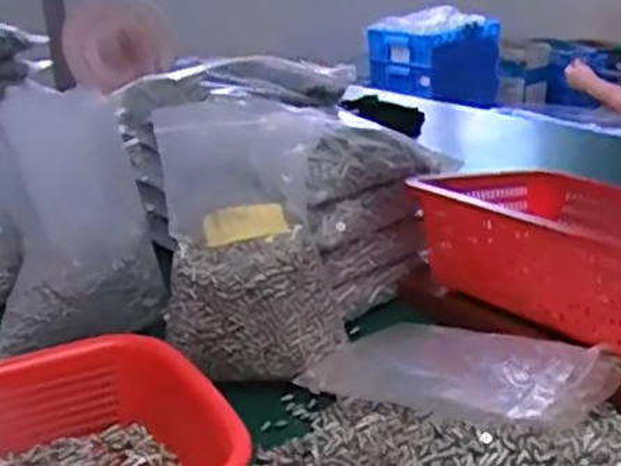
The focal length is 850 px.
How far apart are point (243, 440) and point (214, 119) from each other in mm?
287

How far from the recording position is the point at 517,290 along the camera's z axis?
81.5cm

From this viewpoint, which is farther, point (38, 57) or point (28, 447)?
point (38, 57)

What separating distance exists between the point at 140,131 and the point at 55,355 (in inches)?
14.45

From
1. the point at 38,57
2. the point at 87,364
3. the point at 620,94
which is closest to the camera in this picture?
the point at 87,364

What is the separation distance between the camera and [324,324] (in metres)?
0.665

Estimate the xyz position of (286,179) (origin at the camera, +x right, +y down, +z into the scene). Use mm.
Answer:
(-17, -39, 624)

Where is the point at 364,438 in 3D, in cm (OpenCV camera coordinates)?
(3.7, 14.2, 58.4)

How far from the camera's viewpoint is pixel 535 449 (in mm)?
524

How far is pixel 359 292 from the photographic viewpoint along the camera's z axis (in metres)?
0.779

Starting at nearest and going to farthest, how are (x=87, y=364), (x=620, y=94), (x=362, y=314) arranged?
(x=87, y=364) → (x=362, y=314) → (x=620, y=94)

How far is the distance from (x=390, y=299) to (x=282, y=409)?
19.1 cm

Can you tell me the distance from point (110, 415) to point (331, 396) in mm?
161

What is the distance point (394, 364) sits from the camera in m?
0.652

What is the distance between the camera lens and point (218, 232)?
2.288 ft

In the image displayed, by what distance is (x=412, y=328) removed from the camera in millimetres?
703

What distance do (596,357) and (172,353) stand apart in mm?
307

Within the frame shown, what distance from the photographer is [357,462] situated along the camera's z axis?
56.4 centimetres

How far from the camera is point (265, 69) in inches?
33.98

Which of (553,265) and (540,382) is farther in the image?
(553,265)

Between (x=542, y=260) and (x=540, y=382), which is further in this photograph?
(x=542, y=260)

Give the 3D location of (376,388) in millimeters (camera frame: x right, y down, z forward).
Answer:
(49, 117, 640)

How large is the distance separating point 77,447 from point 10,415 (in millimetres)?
50
